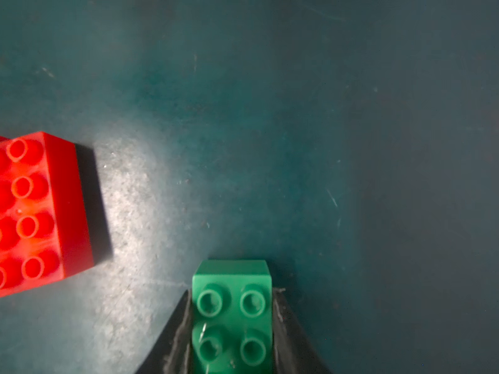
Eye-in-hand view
Query: Compute the lateral displacement of the green building block from the center of the fingertips. Reply in plain English.
Result: Roughly 0.1 inches right for the green building block.
Query: Depth reading at the green building block? Reply in plain English.
Result: Somewhere near 3.1 inches.
Query: Robot, how far up or down in your own frame do you need to shift to line up with the green building block? Reply in plain English.
Result: 0.8 inches up.
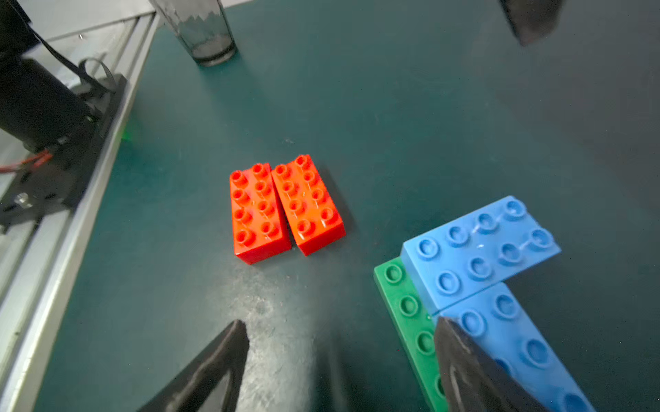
Query: Compute the lateral displacement of the green building block from the center of the fingertips. Reply in plain English.
Result: Roughly 1.6 inches right for the green building block.
Query: Depth reading at the blue brick at [473, 252]? Reply in plain English.
Result: Somewhere near 4.4 inches.
Query: Robot, how far up or down in your own frame do you need to shift to line up with the blue brick at [473, 252]? Reply in plain English.
Result: 0.7 inches up.
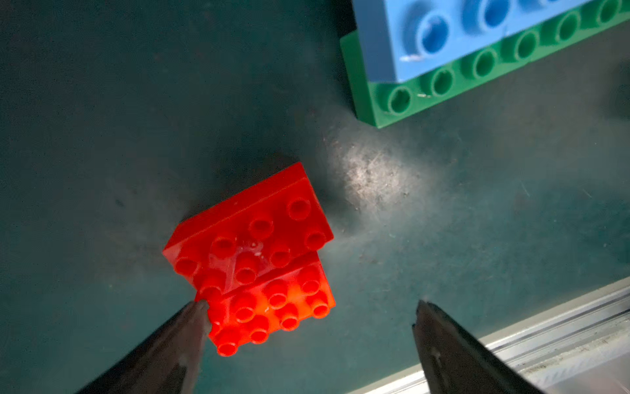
Query: Compute the lateral displacement of the green building block from the center of the fingertips. Reply in plain English.
Result: Roughly 1.0 inches right for the green building block.
Query: Depth reading at the green building block? Reply in plain English.
Result: Somewhere near 2.9 inches.
Query: Robot, how far up or down in your own frame do you need to shift to line up with the blue brick? Reply in plain English.
Result: 3.8 inches up.
